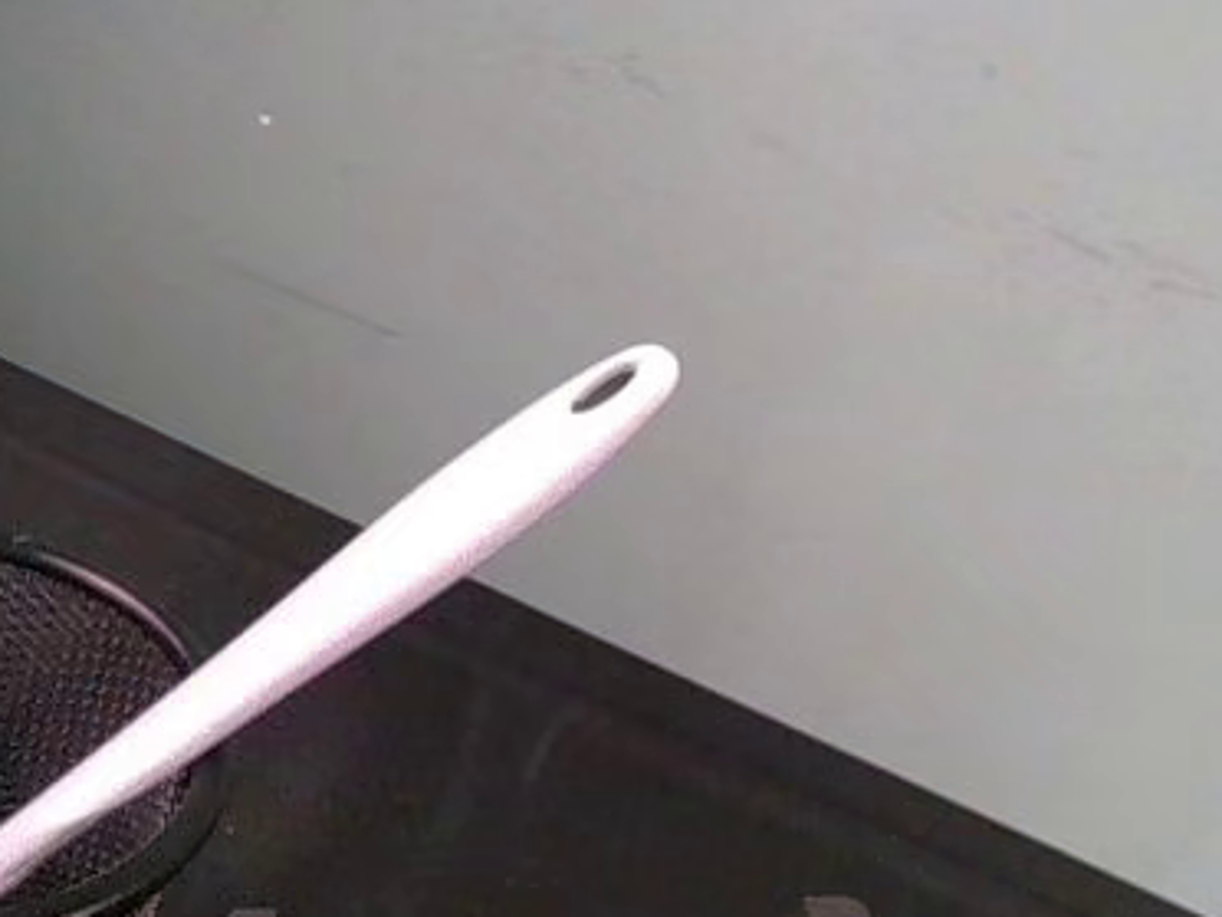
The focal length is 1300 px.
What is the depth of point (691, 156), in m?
0.669
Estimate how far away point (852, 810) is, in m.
0.392
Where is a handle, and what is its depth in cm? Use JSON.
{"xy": [537, 458], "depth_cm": 17.8}
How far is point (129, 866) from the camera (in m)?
0.165
